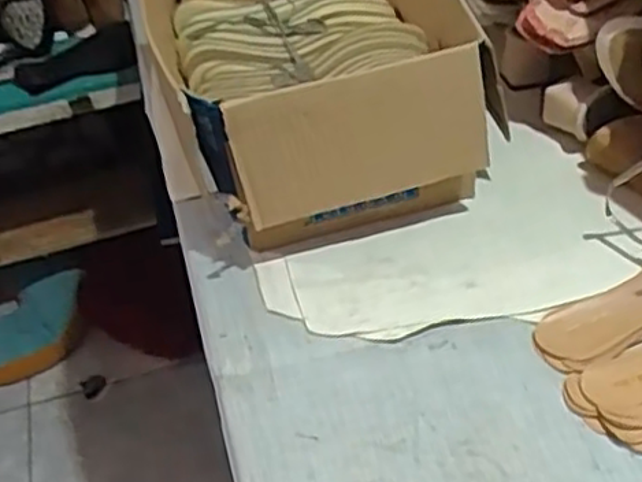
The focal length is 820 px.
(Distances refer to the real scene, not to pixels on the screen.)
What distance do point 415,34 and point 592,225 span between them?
0.894 ft

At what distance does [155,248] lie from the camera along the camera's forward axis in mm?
1651

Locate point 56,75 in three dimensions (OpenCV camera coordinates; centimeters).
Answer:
(-39.1, -24.3, 128.8)

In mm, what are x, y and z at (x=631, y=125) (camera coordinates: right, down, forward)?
(314, -117, 813)

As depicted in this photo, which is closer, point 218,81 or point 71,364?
point 218,81

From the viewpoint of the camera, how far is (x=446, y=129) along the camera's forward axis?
0.74 meters

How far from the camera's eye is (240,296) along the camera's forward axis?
2.521 feet

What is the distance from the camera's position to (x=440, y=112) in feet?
2.41

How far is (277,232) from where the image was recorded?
0.82 m

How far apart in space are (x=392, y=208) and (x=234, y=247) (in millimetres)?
158

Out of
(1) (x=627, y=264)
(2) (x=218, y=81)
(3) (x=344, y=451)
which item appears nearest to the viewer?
(3) (x=344, y=451)

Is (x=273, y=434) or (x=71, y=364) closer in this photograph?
(x=273, y=434)

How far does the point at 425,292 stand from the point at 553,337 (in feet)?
0.41

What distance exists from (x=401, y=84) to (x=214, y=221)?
244mm

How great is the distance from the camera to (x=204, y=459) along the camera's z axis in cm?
148.4

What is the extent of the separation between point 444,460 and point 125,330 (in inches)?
46.00

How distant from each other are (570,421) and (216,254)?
36.9 cm

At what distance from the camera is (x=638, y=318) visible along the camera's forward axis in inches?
27.50

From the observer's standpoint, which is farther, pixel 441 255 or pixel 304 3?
pixel 304 3

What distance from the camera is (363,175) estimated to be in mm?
750

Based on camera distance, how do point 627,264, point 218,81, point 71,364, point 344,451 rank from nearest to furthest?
point 344,451 < point 627,264 < point 218,81 < point 71,364

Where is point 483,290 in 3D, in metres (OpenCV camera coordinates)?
(0.151, 0.046, 0.747)

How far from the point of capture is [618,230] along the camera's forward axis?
2.538 ft
